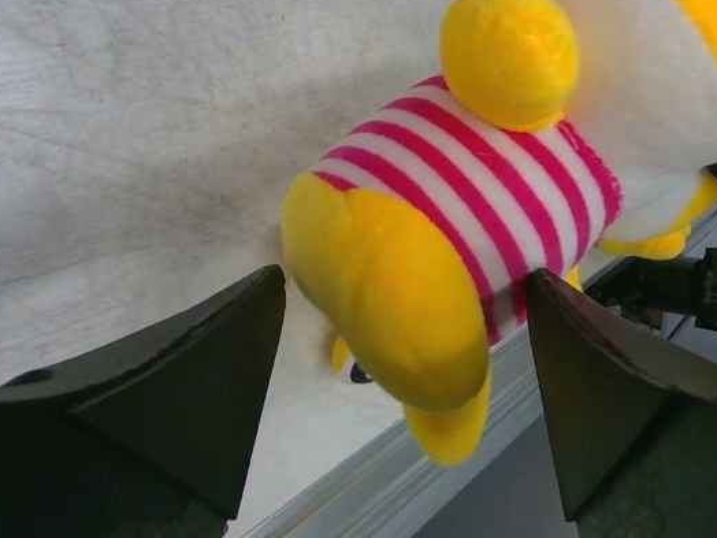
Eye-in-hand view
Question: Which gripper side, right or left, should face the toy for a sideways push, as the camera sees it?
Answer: right

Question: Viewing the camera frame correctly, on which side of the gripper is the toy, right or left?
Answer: right

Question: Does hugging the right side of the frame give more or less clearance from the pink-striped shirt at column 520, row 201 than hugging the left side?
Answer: less

